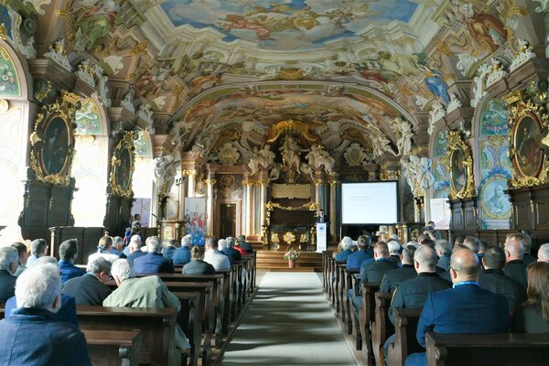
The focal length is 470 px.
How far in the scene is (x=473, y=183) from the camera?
12.5 meters

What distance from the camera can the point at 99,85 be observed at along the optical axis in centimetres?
1190

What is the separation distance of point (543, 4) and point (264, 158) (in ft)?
54.5

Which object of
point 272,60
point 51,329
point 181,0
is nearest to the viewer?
point 51,329

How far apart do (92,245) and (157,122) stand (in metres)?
6.15

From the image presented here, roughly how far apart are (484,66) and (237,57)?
7.27 meters

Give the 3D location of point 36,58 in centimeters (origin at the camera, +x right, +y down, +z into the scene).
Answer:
(-454, -238, 892)

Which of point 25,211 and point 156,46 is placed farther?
point 156,46

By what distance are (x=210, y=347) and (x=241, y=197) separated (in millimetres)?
18901

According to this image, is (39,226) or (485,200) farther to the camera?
(485,200)

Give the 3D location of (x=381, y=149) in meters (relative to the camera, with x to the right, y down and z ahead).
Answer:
(4.93, -1.54, 21.66)

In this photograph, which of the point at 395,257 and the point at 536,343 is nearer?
the point at 536,343

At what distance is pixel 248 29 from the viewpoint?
12.9m

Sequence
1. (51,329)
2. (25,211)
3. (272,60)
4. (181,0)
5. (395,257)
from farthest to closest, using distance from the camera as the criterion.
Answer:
1. (272,60)
2. (181,0)
3. (25,211)
4. (395,257)
5. (51,329)

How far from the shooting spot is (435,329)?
3.08 metres

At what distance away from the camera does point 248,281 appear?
1140 cm

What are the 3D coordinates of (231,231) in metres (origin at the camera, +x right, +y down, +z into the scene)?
(-2.24, 2.58, 24.66)

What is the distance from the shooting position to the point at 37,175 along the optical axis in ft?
30.0

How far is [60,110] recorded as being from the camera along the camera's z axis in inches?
384

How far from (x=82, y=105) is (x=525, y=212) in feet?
35.5

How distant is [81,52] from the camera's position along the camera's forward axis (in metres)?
10.7

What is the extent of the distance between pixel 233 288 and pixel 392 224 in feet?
32.2

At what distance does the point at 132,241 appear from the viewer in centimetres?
805
